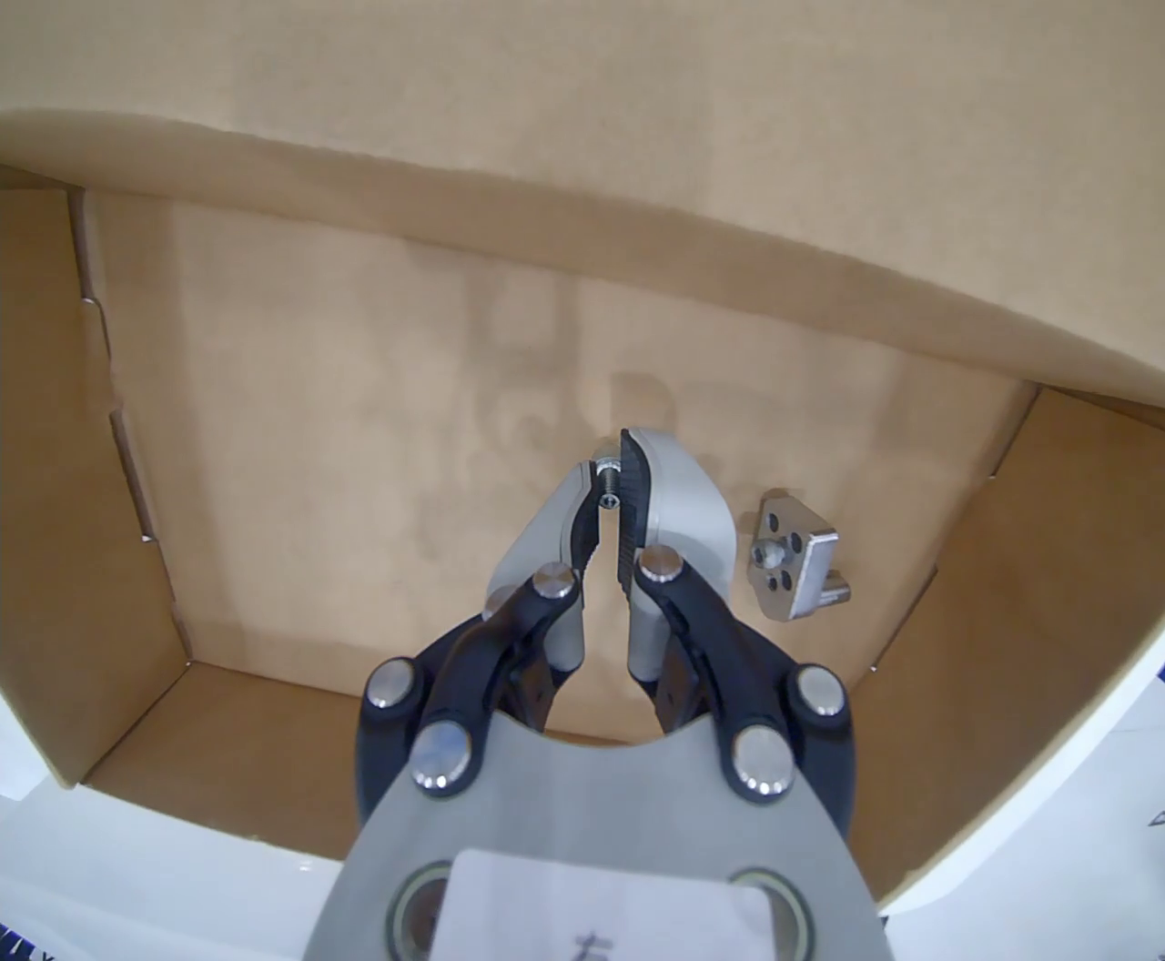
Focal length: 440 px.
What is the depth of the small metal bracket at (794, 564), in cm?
14.2
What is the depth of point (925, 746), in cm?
14.9
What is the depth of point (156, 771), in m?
0.147
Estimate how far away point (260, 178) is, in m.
0.076
